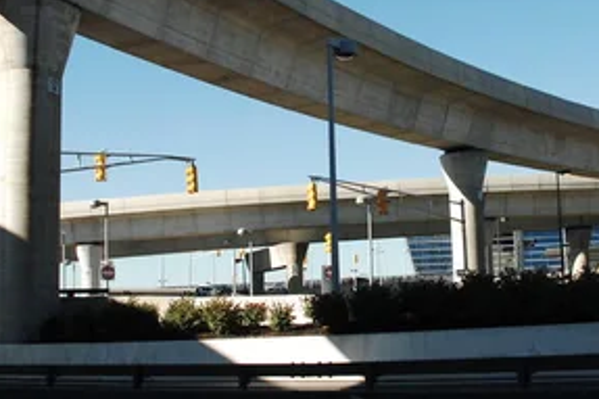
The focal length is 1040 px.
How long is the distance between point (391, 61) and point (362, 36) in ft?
9.06

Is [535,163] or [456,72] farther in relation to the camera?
[535,163]

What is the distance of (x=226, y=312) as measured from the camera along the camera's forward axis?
28.3 meters

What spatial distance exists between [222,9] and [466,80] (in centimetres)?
1351

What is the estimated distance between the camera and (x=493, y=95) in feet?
139

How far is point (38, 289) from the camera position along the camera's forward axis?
87.0 feet

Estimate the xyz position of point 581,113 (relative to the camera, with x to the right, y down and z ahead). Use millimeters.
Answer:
(13394, -4067, 48416)

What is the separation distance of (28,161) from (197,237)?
5384cm

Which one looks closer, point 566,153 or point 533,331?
point 533,331

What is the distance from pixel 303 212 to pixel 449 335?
55306 mm

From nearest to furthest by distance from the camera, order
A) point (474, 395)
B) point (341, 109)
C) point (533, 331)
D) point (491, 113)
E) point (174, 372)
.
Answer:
point (474, 395)
point (174, 372)
point (533, 331)
point (341, 109)
point (491, 113)

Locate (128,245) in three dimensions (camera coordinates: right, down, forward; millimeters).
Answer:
(-13126, 3513, 81149)

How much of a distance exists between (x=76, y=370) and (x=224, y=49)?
17998mm

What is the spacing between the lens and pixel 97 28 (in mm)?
27794

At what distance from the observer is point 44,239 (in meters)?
26.5

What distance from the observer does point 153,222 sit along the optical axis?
254 feet

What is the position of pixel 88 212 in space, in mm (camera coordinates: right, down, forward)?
(-15278, 886, 76782)

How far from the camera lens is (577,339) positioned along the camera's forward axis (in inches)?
773

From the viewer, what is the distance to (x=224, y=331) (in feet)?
91.9

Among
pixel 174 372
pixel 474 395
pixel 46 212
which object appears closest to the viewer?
pixel 474 395

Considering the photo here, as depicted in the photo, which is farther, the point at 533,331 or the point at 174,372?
the point at 533,331

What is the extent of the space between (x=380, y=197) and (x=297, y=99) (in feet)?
55.9

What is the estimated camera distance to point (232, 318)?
28378 millimetres
